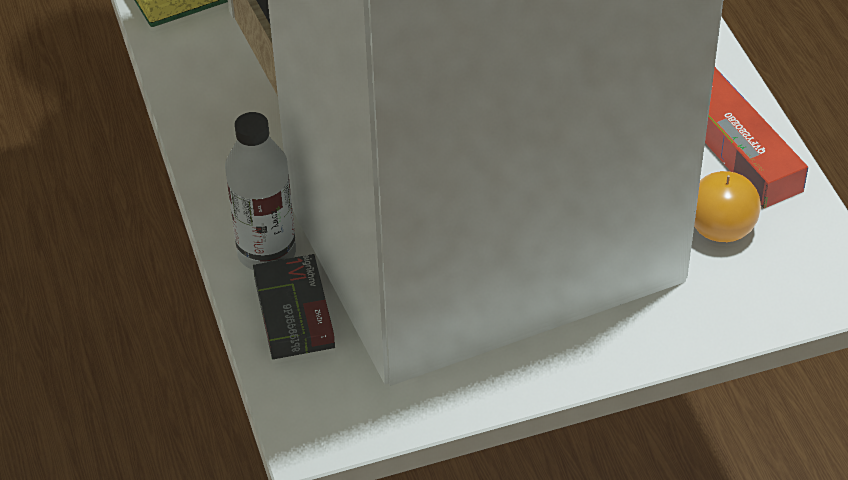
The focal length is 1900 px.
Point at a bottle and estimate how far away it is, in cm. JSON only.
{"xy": [259, 194], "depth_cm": 171.7}
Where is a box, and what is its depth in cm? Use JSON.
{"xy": [293, 306], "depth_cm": 173.7}
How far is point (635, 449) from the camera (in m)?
2.396
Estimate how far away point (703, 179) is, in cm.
179.1
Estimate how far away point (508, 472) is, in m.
2.376
